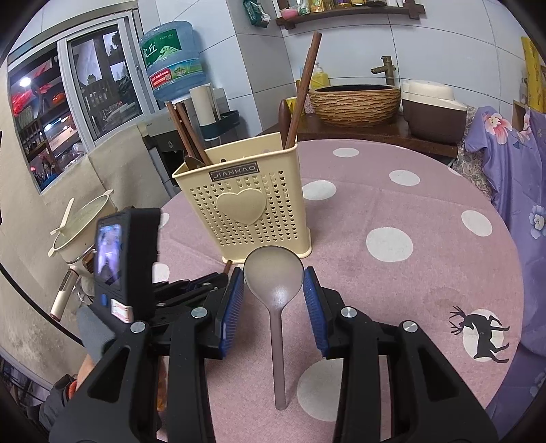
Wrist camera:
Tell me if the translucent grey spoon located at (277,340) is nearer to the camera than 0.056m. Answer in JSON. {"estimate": false}
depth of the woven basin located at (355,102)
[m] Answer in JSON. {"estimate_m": 0.583}
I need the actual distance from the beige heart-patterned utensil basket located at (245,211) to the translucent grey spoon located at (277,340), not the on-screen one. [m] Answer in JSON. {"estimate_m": 0.153}
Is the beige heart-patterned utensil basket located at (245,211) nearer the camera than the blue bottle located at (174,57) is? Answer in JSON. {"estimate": true}
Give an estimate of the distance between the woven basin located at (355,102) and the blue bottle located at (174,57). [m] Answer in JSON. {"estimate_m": 0.742}
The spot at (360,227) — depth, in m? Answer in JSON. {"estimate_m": 0.301}
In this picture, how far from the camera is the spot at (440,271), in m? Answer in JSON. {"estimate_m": 0.201}
